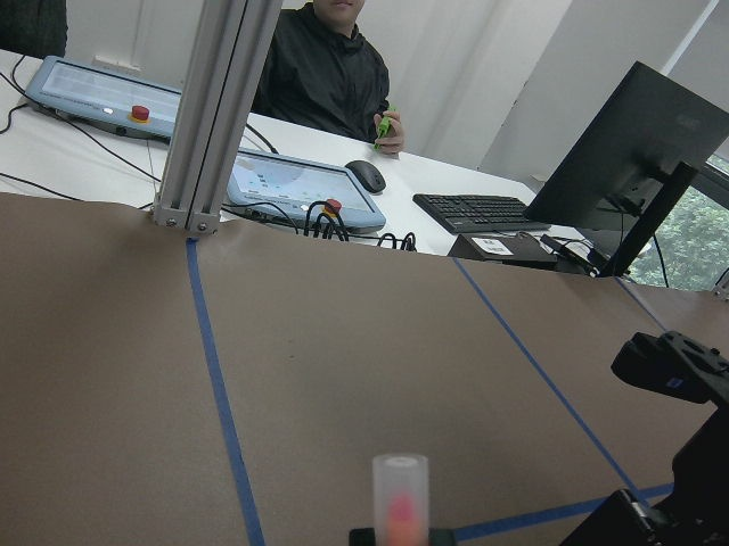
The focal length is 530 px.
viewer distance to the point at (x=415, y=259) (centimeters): 74.7
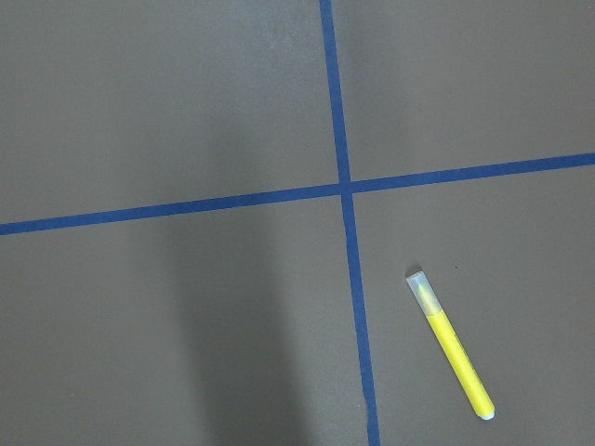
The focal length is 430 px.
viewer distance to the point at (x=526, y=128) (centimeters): 36.5
